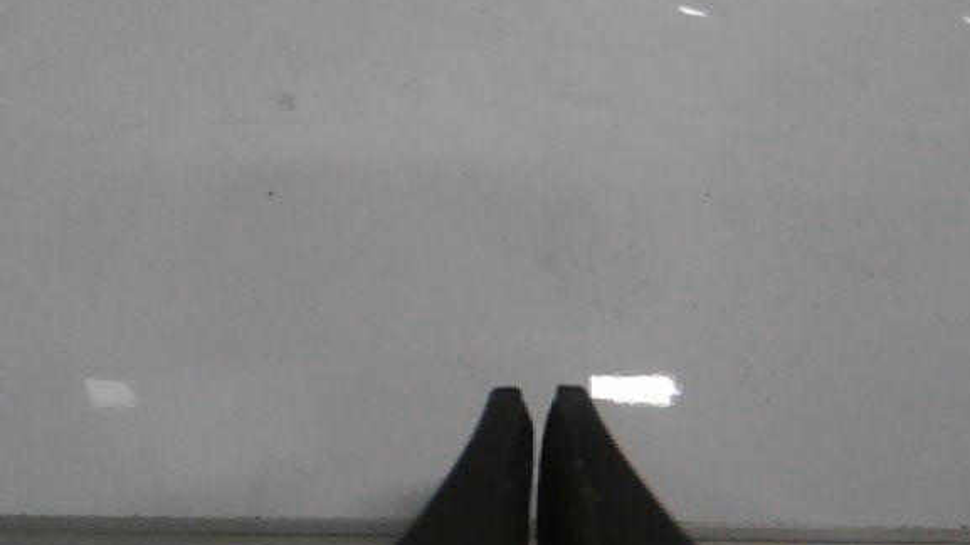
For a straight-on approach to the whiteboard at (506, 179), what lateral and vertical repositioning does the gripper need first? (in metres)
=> Needs 0.005 metres left and 0.022 metres up to point at the whiteboard at (506, 179).
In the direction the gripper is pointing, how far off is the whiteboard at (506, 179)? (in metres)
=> 0.053 metres ahead.
